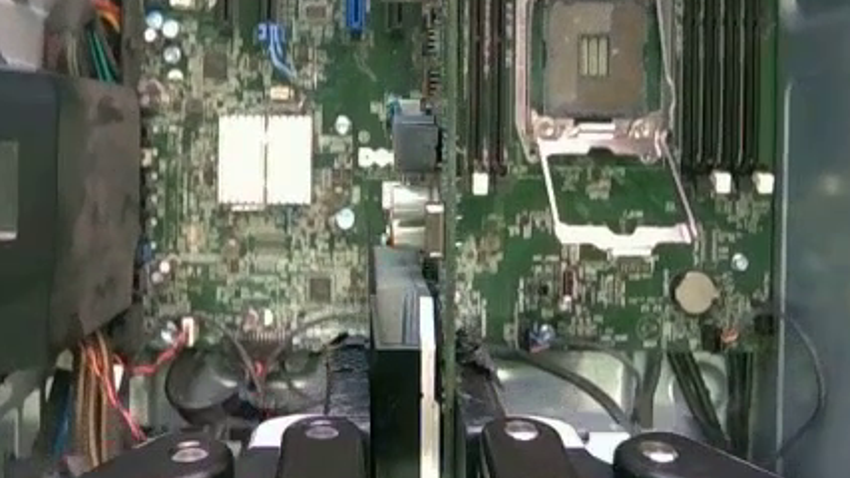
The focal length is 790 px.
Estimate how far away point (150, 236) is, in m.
0.375
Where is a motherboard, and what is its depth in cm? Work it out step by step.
Position in the image: (612, 86)
Endpoints: (146, 27), (773, 27)
Apparent span = 773 - 146 = 627 px
Actual span ~ 30.3 cm
Distance from the camera = focal length * actual span / apparent span = 790 * 30.3 / 627 = 38.2 cm
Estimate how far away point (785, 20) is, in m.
0.378
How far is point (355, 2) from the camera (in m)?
0.370
